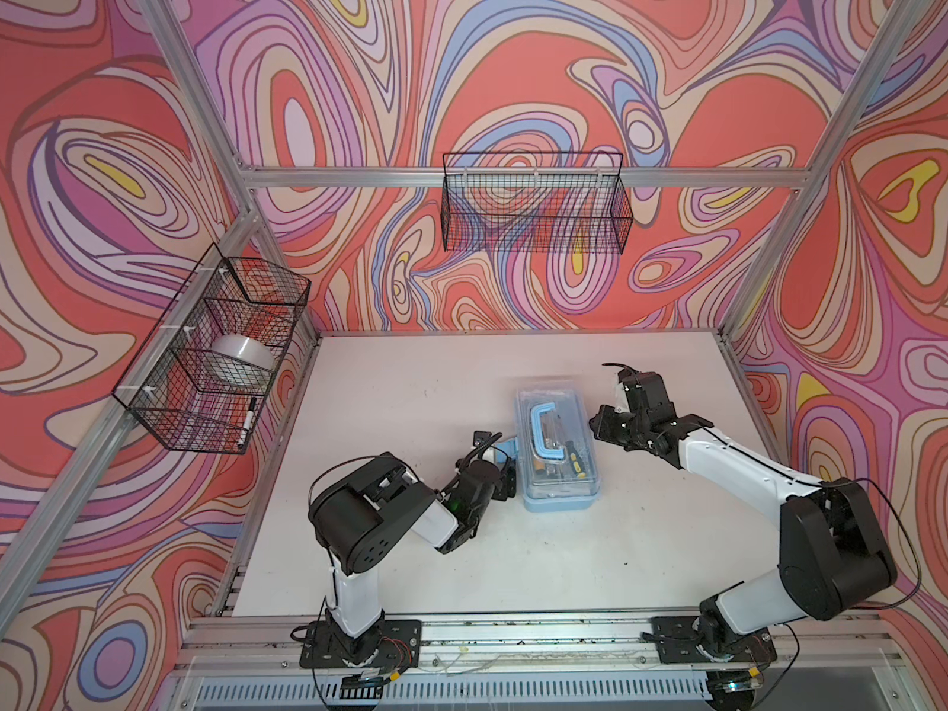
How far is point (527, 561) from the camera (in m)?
0.843
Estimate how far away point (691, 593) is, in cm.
81.0
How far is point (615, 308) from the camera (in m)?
1.235
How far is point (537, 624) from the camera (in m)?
0.776
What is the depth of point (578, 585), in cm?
81.8
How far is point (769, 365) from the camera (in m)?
1.092
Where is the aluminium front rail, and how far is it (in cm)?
(538, 659), 73.4 cm
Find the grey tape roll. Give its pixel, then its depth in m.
(243, 359), 0.730 m
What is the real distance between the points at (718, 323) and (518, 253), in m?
0.640
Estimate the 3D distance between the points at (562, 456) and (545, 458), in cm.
3.8
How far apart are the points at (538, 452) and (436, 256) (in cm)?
56.9
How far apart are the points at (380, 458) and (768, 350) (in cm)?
100.8
